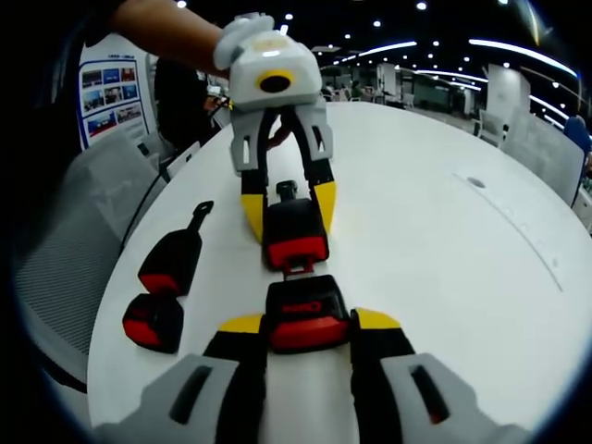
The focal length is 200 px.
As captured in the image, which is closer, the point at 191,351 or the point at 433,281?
the point at 191,351

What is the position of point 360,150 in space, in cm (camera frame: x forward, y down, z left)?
(36.9, -15.8, -11.9)

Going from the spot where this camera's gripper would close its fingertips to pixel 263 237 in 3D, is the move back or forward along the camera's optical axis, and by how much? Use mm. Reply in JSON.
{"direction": "forward", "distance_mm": 46}

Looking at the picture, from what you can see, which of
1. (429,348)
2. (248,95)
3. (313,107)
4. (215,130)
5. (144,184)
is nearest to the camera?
(429,348)

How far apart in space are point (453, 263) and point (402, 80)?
5.999 meters

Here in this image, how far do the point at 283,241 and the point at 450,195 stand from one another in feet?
0.824

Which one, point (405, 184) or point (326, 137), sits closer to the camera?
point (326, 137)

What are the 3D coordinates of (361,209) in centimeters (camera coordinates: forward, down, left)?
(21.5, -2.0, -6.6)

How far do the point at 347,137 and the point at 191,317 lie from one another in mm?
486

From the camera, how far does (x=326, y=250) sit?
6.03 inches

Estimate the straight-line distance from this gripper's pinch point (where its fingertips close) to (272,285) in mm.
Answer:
33

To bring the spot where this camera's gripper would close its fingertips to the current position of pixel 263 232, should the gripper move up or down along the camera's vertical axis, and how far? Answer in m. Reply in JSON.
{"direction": "up", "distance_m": 0.057}

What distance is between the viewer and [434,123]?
67.7 cm

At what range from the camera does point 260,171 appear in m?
0.168

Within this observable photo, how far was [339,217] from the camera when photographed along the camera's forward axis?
207 millimetres

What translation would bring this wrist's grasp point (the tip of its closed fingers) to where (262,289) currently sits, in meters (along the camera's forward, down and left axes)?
(0.022, -0.012, 0.036)

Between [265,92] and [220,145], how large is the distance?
0.503 meters

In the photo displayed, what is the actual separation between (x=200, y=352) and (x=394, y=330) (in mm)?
128

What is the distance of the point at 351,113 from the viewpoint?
791 mm

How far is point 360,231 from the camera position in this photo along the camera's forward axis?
188mm

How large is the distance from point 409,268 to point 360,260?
44 millimetres

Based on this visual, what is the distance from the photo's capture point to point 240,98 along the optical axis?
0.393 feet

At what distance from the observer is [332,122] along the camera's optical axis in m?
0.612

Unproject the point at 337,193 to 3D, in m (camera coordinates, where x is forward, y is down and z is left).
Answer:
(0.244, -0.042, -0.044)

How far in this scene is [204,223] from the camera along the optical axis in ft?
0.734

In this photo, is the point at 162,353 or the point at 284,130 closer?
the point at 162,353

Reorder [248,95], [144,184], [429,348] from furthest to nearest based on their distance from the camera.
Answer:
1. [144,184]
2. [248,95]
3. [429,348]
